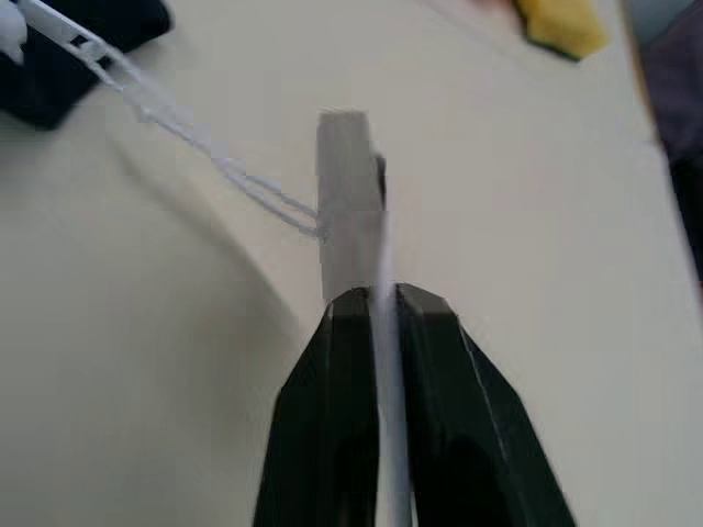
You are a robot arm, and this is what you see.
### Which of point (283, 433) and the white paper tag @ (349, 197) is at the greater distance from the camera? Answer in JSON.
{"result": "white paper tag @ (349, 197)"}

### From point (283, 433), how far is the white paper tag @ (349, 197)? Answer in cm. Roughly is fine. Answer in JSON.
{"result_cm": 7}

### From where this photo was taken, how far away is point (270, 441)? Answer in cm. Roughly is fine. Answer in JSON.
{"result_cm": 6}

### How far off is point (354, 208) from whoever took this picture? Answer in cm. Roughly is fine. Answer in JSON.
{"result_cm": 11}

